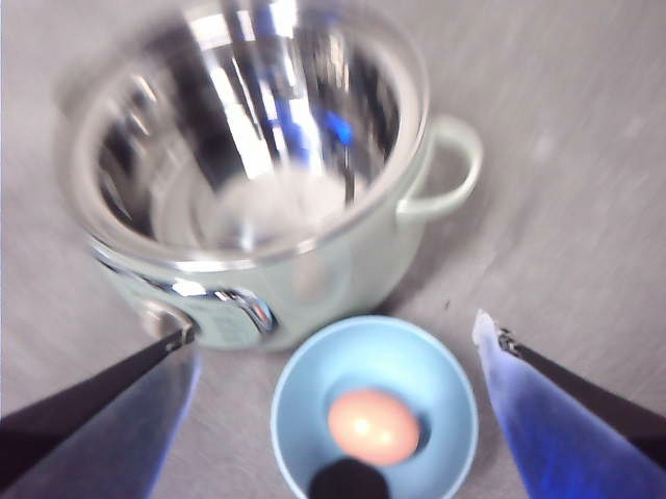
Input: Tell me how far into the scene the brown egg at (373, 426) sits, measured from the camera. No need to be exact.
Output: Somewhere near 29 cm.
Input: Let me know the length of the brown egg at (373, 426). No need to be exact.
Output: It measures roughly 6 cm.
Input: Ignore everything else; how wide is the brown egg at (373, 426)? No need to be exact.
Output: About 4 cm across.
